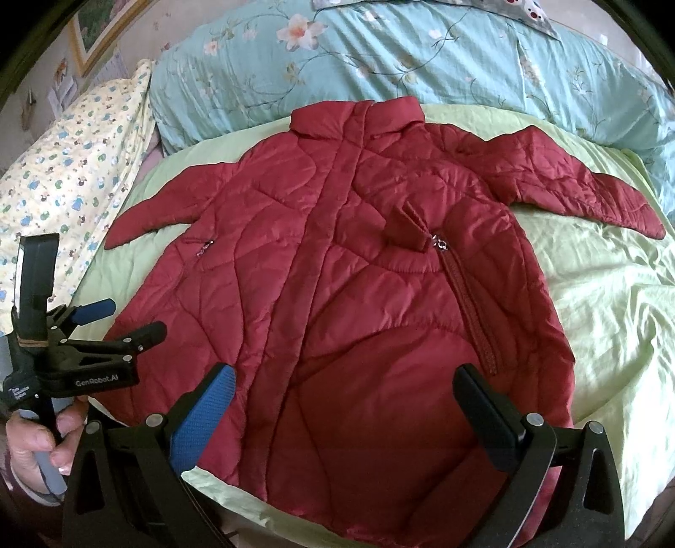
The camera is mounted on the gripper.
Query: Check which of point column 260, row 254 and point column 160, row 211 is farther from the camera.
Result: point column 160, row 211
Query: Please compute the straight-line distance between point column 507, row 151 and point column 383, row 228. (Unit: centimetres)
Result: 21.3
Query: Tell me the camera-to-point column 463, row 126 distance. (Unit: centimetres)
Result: 41.0
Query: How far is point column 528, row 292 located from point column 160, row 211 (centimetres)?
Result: 61.0
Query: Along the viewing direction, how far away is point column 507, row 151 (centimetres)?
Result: 26.1
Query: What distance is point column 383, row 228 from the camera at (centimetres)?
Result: 27.4
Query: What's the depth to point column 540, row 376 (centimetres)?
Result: 12.1
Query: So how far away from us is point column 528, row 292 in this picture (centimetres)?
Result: 16.3
